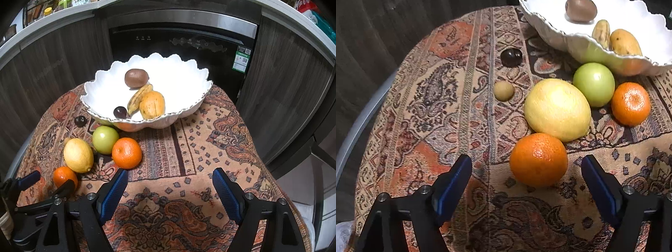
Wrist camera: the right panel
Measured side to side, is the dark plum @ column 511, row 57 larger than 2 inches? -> no
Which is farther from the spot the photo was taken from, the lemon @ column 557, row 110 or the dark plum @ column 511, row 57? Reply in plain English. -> Looks like the dark plum.
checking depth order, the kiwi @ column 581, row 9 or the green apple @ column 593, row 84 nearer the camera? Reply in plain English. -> The green apple is in front.
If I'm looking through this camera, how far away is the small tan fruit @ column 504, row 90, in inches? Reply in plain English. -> It's about 7 inches away.
